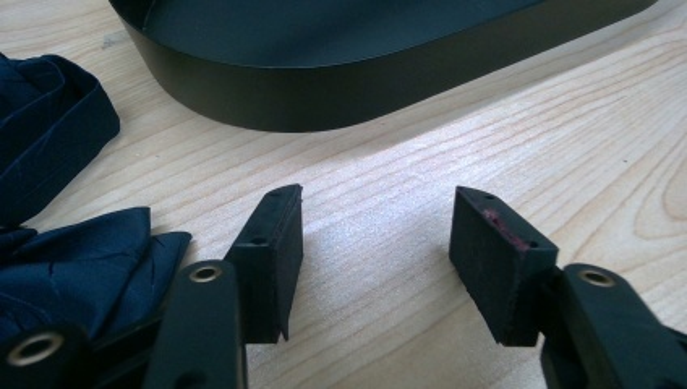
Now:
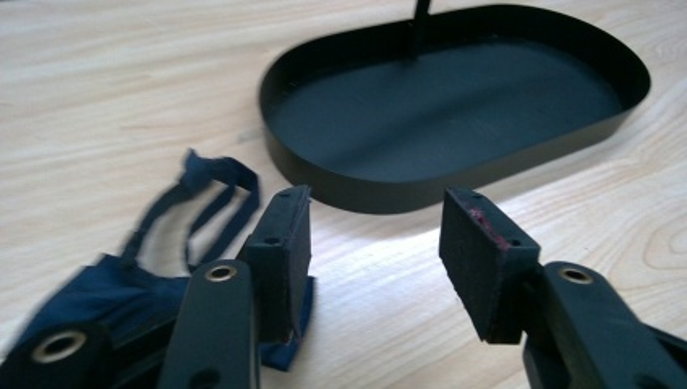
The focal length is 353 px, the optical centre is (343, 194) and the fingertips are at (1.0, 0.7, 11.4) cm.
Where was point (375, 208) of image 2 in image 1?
[302, 124]
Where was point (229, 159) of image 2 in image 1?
[54, 59]
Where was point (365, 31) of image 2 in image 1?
out of view
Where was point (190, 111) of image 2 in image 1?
[39, 8]
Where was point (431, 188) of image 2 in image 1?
[392, 79]
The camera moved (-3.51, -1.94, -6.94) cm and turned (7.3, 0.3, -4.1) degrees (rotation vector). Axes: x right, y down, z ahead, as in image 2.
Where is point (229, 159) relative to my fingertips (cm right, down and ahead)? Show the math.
Match in image 1: (54, 59)
Lens distortion: small
Without the rotation = (54, 59) rotated by (-7.3, -0.3, 4.1) degrees = (72, 89)
Disparity in x = 72 - 229 = -157 px
Pixels from centre = 72 - 343 = -271 px
Depth = (focal length * move right - pixels from centre * move ahead) / disparity = (353 * (-3.51) - (-271) * (-6.94)) / (-157) = (-1239.03 - 1880.74) / (-157) = -3119.77 / (-157) = 19.9 cm
Right of the camera = (x - centre x) * depth / focal length = (229 - 343) * 19.9 / 353 = -6.4 cm
Down from the camera = (y - centre y) * depth / focal length = (159 - 194) * 19.9 / 353 = -2.0 cm
Offset = (right, down, depth) - fingertips = (-6.4, -2.0, 19.9) - (1.0, 0.7, 11.4) = (-7.4, -2.7, 8.5) cm
If I closed now, would that point be between the fingertips? no
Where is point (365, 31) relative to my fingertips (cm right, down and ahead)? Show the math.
Match in image 1: out of view, so can't triangulate
Depth by eye ~ 27.6 cm
Right of the camera ~ 1.7 cm
Down from the camera ~ -12.9 cm
Offset = (right, down, depth) - fingertips = (1.7, -12.9, 27.6) - (1.0, 0.7, 11.4) = (0.7, -13.6, 16.2) cm
If I closed now, would that point be between the fingertips? no
